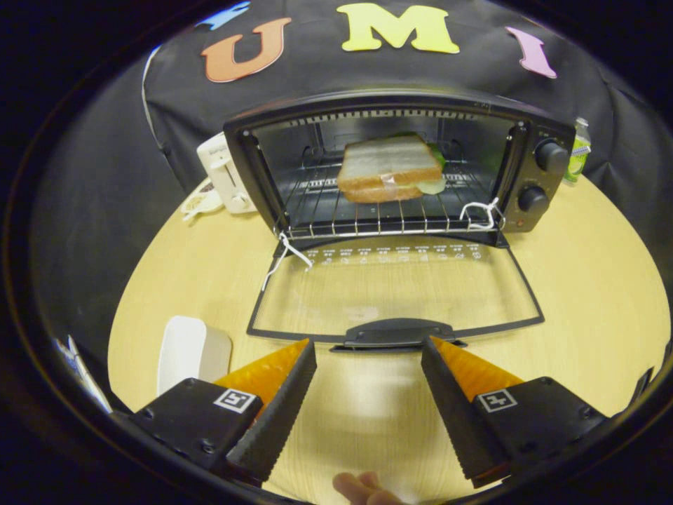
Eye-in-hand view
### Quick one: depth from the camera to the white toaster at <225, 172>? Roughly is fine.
~282 mm.

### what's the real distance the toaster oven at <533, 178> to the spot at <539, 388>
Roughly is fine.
~209 mm.

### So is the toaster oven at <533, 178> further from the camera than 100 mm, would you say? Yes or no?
Yes.

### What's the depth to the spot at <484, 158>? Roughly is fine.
~197 mm.

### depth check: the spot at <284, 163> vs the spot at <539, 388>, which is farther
The spot at <284, 163>.

